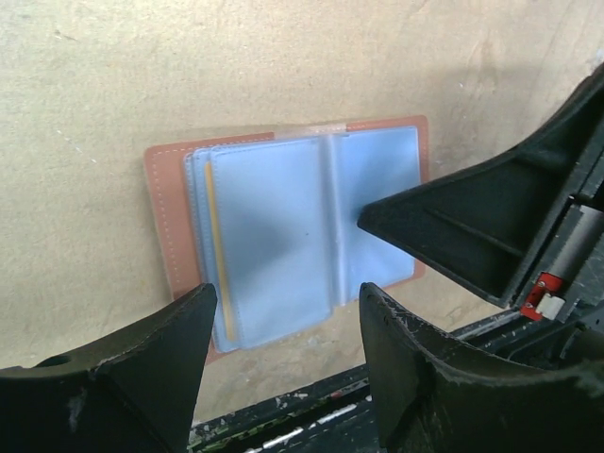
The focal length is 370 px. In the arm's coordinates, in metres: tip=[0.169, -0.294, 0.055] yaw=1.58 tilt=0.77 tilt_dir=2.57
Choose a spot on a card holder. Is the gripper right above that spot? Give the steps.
Card holder: at (290, 197)
Going straight down, the gripper lands at: (254, 267)
Error right in the image ~ 0.018 m
Error up in the image ~ 0.034 m
Image right, in the arm's axes = (cos(yaw), sin(yaw)) = (cos(1.58), sin(1.58)) = (-0.009, 1.000)
Image up, in the arm's axes = (-sin(yaw), cos(yaw)) = (-1.000, -0.009)
Move = error right * image right + error up * image up = 0.018 * (-0.009, 1.000) + 0.034 * (-1.000, -0.009) = (-0.034, 0.018) m
New position = tip + move = (0.169, -0.294) + (-0.034, 0.018) = (0.135, -0.276) m
Length of the move = sqrt((-0.034)**2 + 0.018**2) = 0.038 m
Lined up (within 0.02 m)? 0.038 >= 0.02, so no
